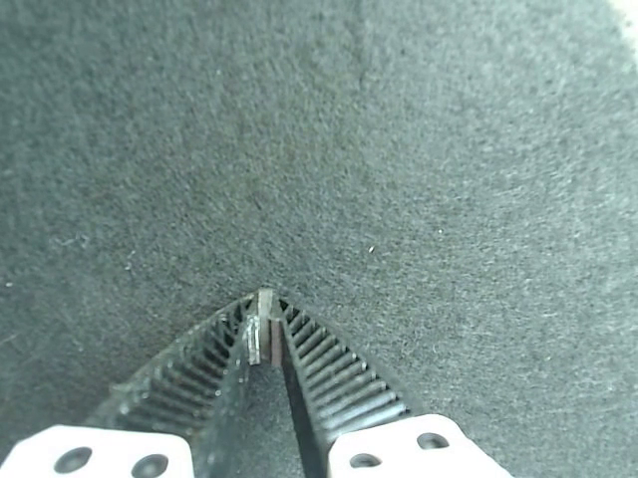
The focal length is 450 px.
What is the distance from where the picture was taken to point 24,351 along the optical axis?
118mm

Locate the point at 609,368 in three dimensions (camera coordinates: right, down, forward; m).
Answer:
(0.091, 0.041, 0.137)

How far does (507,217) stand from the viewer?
0.12 m

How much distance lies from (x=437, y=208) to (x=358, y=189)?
22 mm

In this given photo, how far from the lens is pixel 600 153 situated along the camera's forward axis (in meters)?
0.12

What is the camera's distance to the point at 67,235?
113 millimetres

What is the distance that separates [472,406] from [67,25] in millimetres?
145

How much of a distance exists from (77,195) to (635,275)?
155 millimetres

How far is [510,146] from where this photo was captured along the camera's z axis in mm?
119

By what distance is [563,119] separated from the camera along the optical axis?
0.389 ft

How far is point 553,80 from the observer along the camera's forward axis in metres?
0.12

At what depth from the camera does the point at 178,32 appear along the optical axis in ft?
0.34

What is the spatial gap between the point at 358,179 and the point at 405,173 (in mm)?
12

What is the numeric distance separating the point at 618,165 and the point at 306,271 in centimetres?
8.9

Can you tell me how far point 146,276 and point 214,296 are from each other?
0.02 meters

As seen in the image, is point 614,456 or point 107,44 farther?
point 614,456

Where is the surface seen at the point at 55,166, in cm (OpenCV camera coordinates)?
(-6.0, -1.6, 10.9)

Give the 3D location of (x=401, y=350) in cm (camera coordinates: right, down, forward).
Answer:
(2.6, 3.3, 12.7)

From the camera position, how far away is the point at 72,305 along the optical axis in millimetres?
117
